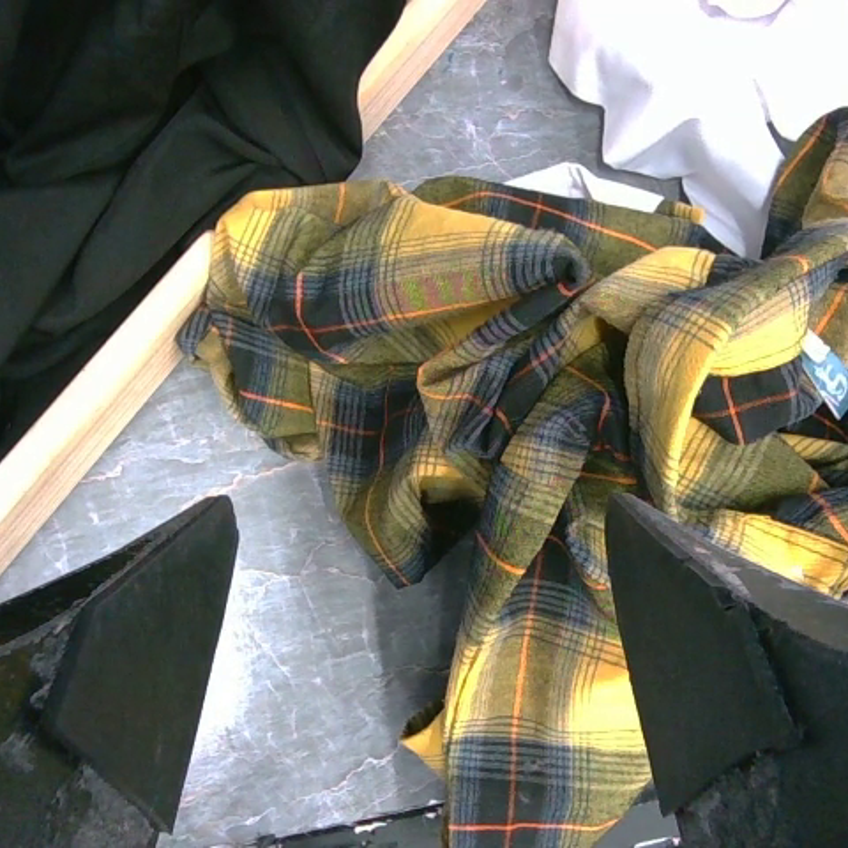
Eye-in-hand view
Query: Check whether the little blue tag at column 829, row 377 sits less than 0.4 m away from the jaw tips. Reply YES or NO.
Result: YES
